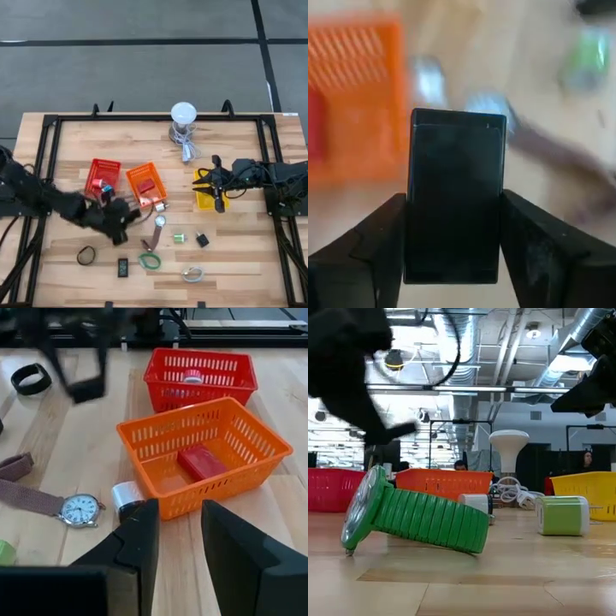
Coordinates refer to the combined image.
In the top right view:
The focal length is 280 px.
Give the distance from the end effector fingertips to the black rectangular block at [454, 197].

1.5cm

